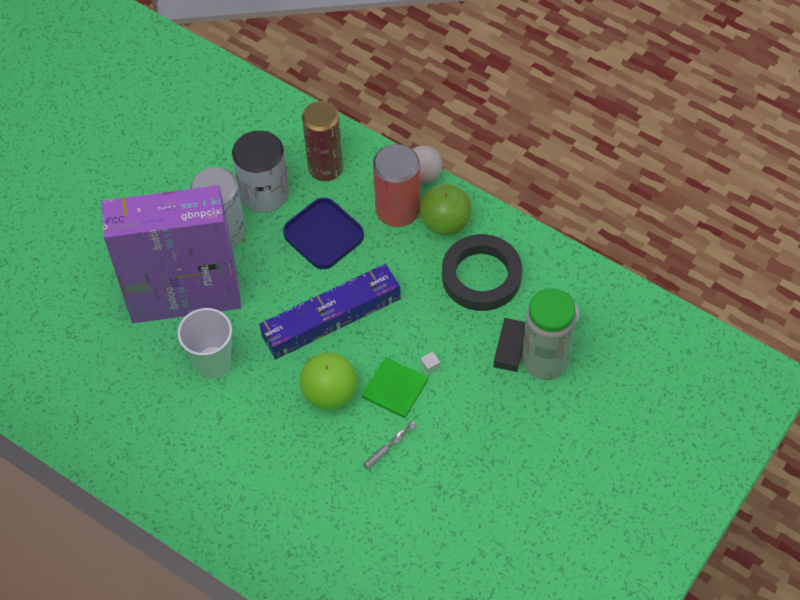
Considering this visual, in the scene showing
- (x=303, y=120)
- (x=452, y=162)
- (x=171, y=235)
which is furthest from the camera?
(x=452, y=162)

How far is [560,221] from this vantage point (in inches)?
126.96

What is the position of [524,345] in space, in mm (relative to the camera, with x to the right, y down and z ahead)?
(168, 62, 2179)

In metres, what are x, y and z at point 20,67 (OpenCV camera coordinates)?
(-0.592, -0.362, 2.511)

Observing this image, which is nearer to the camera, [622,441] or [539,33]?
[622,441]

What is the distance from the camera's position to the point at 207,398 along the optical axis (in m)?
2.21

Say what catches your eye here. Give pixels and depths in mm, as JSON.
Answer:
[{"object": "ball", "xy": [429, 164], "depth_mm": 2340}, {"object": "box", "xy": [171, 253], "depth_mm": 2134}]

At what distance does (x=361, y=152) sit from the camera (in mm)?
2416

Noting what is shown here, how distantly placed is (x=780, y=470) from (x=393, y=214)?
103.8 centimetres

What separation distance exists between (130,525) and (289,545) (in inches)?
18.98

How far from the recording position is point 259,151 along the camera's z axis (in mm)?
2285

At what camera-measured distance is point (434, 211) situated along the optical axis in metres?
2.29

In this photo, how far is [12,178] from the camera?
94.66 inches

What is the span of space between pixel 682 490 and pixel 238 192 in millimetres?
734

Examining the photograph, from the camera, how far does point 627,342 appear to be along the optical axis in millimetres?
2243

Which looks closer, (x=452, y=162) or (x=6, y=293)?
(x=6, y=293)

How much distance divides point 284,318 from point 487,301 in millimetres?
284

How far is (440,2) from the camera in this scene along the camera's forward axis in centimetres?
351.9
